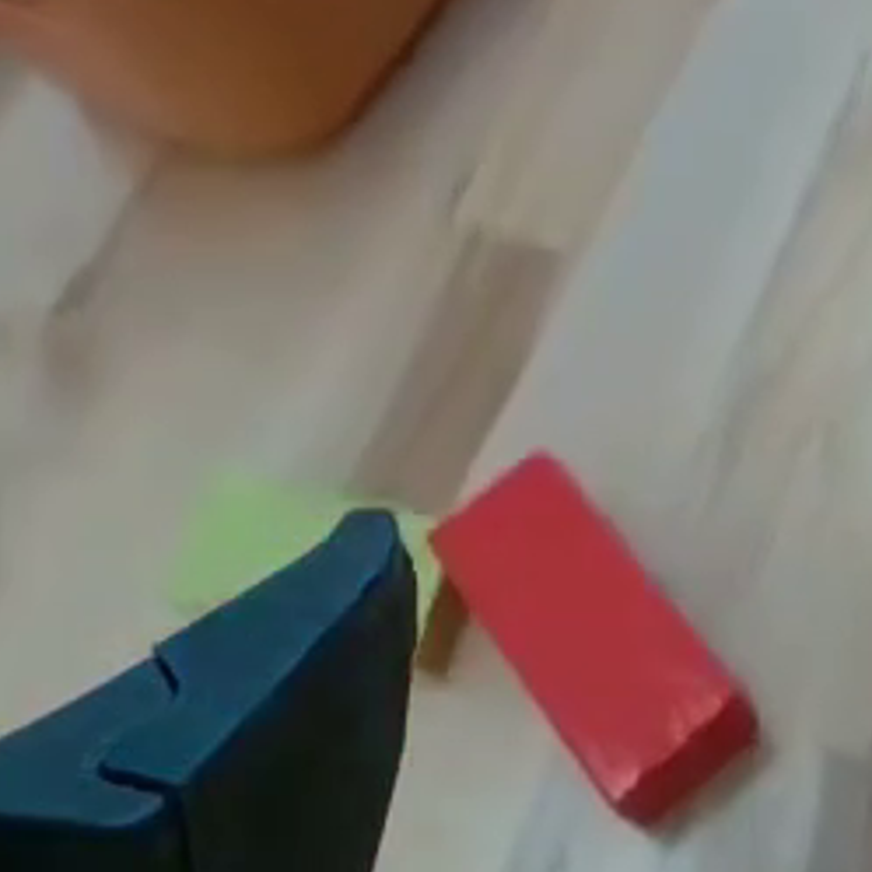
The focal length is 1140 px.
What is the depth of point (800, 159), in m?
0.273
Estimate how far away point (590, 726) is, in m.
0.192
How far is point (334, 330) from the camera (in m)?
0.278
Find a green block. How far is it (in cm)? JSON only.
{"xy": [267, 520], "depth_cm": 24.9}
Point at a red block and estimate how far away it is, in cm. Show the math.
Position in the image: (646, 709)
Edge pixels: (483, 496), (703, 782)
Span in pixels = √((703 − 483)² + (782 − 496)²) = 361 px
Physical span ≈ 6.5 cm
Depth = focal length × physical span ÷ span in pixels = 1140 × 6.5 ÷ 361 = 20.5 cm
